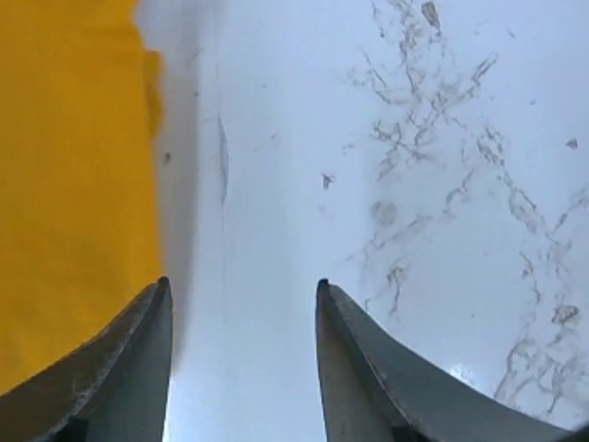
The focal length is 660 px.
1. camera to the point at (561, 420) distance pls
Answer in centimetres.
31.1cm.
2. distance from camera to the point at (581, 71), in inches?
13.1in.
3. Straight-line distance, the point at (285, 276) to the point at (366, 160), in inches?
2.8in.
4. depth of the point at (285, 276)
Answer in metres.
0.328m.
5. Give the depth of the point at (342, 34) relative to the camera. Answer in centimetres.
34.4cm.
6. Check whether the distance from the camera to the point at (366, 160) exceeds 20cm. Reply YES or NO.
YES.
